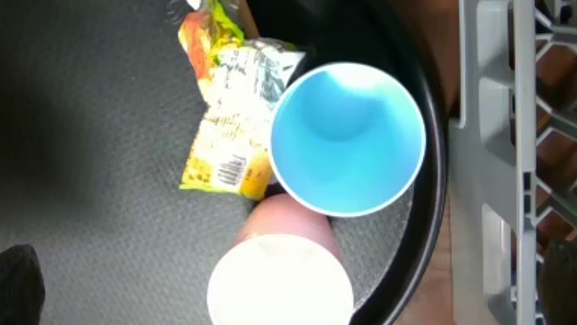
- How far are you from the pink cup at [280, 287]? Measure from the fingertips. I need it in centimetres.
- about 17.4 cm
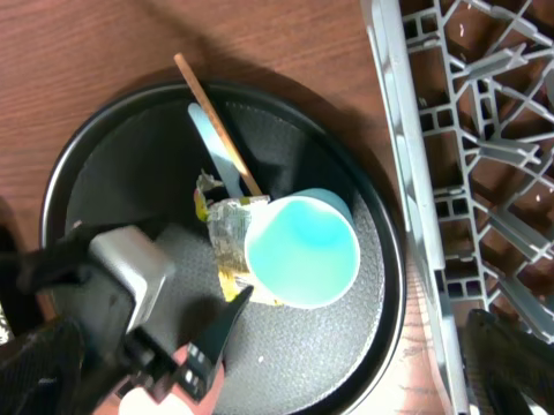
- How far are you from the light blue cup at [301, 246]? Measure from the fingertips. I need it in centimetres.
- about 22.1 cm
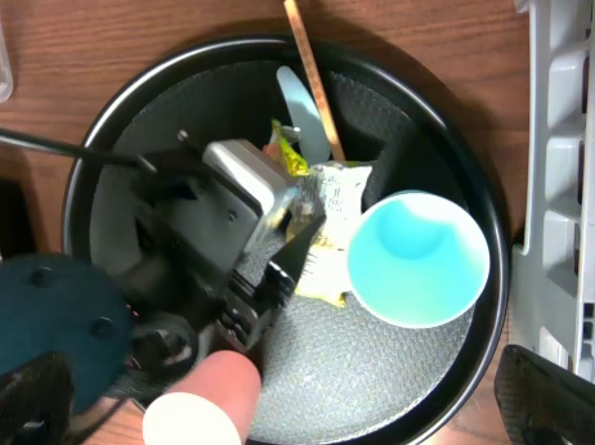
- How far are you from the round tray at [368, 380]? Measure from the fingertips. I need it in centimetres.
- about 27.2 cm
